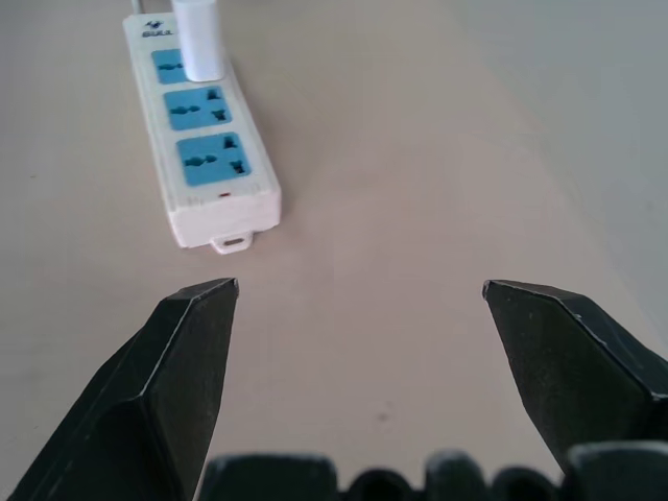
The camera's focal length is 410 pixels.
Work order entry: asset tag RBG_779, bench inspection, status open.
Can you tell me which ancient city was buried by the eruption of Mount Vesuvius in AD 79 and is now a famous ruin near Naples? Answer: Pompeii
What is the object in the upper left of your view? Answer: It is a white power strip with blue socket panels.
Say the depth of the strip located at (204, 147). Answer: Around 22.5 cm.
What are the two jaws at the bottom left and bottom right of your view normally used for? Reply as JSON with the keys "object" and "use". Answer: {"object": "gripper jaws", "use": "grasping and holding objects"}
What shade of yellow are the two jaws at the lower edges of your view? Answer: The jaws aren't yellow; they are black.
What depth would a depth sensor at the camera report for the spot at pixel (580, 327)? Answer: The depth is 7.0 cm.
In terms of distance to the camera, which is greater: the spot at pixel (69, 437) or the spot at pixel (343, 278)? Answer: It would be the spot at pixel (343, 278).
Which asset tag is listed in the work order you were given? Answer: The asset tag listed is RBG_779.
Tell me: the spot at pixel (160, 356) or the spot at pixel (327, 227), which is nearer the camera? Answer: The spot at pixel (160, 356) is closer.
